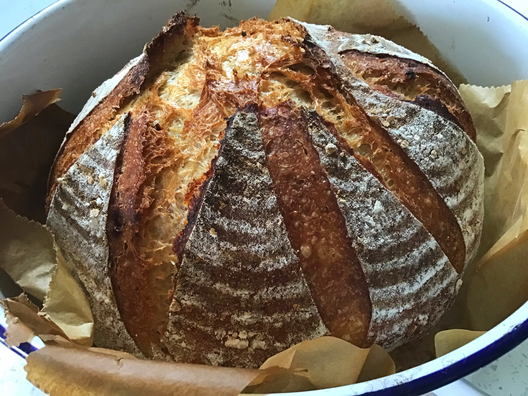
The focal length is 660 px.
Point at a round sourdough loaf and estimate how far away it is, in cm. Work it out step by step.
Pixel: (266, 194)
Edges: (47, 219), (481, 171)
Size in pixels = sqrt((481 - 47)^2 + (219 - 171)^2) = 437 px
Real size ≈ 22.0 cm
Depth = focal length * real size / size in pixels = 660 * 22.0 / 437 = 33.2 cm
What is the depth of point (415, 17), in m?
0.450
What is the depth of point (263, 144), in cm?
32.3
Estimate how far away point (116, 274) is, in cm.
32.8
